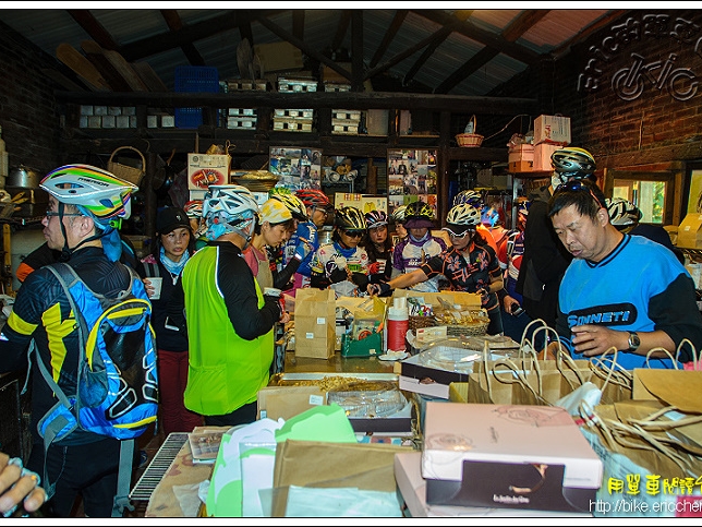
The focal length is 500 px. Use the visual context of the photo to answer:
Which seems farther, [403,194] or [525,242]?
[403,194]

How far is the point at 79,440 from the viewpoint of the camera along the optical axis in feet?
7.18

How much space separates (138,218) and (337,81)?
14.3 feet

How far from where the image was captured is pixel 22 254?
5.12 m

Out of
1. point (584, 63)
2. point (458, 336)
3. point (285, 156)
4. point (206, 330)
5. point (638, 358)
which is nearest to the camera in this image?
point (638, 358)

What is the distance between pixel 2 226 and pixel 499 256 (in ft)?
16.9

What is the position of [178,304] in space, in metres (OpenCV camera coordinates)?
(-1.38, 0.33, 4.00)

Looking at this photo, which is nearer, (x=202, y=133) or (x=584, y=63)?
(x=584, y=63)

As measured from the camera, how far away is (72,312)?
2097 mm

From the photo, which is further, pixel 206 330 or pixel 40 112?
pixel 40 112

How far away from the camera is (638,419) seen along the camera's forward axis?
1338mm

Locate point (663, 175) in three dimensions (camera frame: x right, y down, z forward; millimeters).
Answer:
(3230, -913, 5133)

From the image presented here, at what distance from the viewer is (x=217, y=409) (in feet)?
9.01

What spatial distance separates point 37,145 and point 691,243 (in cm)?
831

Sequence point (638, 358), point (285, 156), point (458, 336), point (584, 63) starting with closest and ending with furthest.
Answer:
point (638, 358) → point (458, 336) → point (584, 63) → point (285, 156)

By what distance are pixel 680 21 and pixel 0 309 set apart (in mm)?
6773

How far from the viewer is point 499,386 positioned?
1633mm

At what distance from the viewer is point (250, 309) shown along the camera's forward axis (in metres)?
2.60

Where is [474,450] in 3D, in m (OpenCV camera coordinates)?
(0.28, 0.42, 1.11)

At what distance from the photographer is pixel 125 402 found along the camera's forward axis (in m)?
2.22

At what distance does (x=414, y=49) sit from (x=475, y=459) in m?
8.42

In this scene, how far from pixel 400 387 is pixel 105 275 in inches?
55.9

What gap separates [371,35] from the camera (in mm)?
11128
